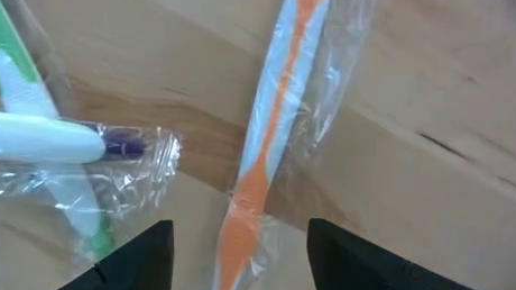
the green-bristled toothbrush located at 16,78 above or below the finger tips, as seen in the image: above
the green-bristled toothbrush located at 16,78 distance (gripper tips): 0.083 metres
